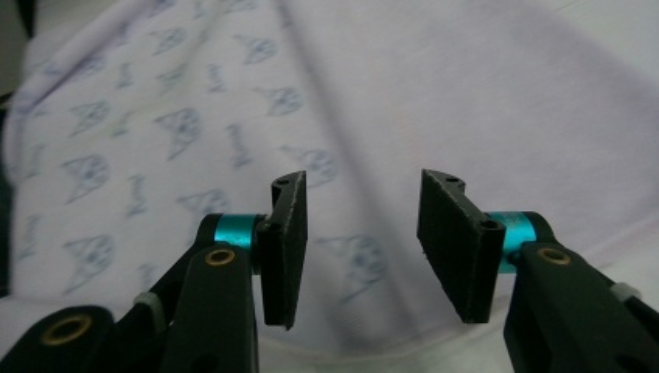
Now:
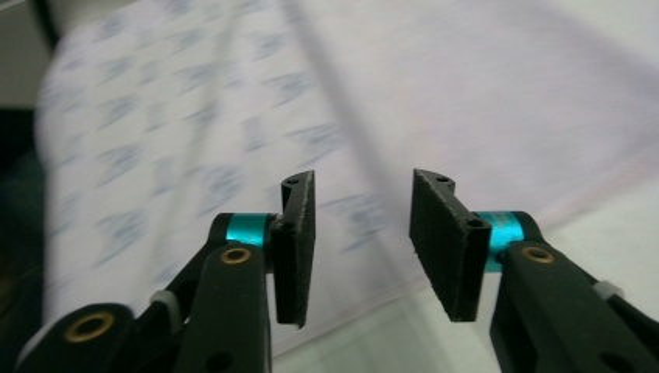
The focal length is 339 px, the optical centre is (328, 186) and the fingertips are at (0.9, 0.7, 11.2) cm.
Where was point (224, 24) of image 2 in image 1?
[211, 21]
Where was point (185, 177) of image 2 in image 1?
[164, 196]
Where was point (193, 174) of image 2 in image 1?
[172, 193]
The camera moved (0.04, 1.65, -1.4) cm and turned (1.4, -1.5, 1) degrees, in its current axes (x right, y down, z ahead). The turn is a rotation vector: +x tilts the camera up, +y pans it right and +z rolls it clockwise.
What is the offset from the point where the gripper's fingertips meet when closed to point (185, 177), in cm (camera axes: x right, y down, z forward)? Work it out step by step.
In image 1: (164, 196)
Lens distortion: small
Corrected for the turn = (164, 196) rotated by (-1.4, 1.5, -1) degrees = (175, 207)
Parallax in y = 207 − 177 = 30 px
Pixels from centre = 207 − 186 = 21 px
Depth = (focal length × move down − pixels from centre × move ahead) / parallax = (339 × 1.65 − 21 × (-1.4)) / 30 = (559.35 − (-29.4)) / 30 = 588.75 / 30 = 19.6 cm
Right of the camera = (x − centre x) × depth / focal length = (185 − 328) × 19.6 / 339 = -8.3 cm
Down from the camera = (y − centre y) × depth / focal length = (177 − 186) × 19.6 / 339 = -0.5 cm
From the fingertips = (right, down, depth) − fingertips = (-8.3, -0.5, 19.6) − (0.9, 0.7, 11.2) = (-9.2, -1.2, 8.4) cm
Between the fingers? no
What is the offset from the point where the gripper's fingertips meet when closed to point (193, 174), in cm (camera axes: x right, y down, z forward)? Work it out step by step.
In image 1: (172, 193)
Lens distortion: small
Corrected for the turn = (172, 193) rotated by (-1.4, 1.5, -1) degrees = (183, 204)
Parallax in y = 204 − 174 = 30 px
Pixels from centre = 204 − 186 = 18 px
Depth = (focal length × move down − pixels from centre × move ahead) / parallax = (339 × 1.65 − 18 × (-1.4)) / 30 = (559.35 − (-25.2)) / 30 = 584.55 / 30 = 19.5 cm
Right of the camera = (x − centre x) × depth / focal length = (193 − 328) × 19.5 / 339 = -7.8 cm
Down from the camera = (y − centre y) × depth / focal length = (174 − 186) × 19.5 / 339 = -0.7 cm
From the fingertips = (right, down, depth) − fingertips = (-7.8, -0.7, 19.5) − (0.9, 0.7, 11.2) = (-8.7, -1.4, 8.3) cm
Between the fingers? no
